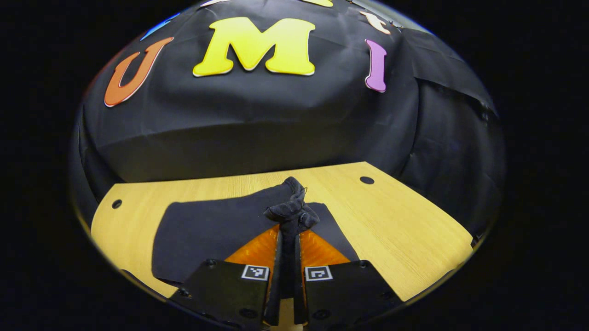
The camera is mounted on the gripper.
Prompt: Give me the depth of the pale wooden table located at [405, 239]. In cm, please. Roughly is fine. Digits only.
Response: 21

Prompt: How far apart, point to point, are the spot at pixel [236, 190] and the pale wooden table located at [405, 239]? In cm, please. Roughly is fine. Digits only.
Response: 44

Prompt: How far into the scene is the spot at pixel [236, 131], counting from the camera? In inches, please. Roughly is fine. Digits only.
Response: 15

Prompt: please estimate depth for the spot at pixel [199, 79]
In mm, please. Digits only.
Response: 270

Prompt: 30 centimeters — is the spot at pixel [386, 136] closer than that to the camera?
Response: nope

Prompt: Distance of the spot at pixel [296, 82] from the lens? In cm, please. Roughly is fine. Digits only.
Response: 35

